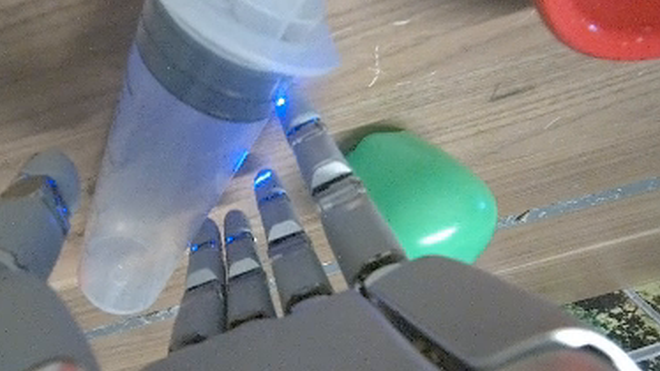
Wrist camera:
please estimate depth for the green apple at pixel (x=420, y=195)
about 7.4 inches
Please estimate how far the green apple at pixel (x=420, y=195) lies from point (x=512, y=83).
about 3.3 inches
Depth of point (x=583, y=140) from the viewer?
about 11.6 inches
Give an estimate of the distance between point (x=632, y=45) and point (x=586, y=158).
about 7.1 inches
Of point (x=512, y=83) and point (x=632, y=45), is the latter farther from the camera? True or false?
false
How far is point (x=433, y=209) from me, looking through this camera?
about 7.3 inches
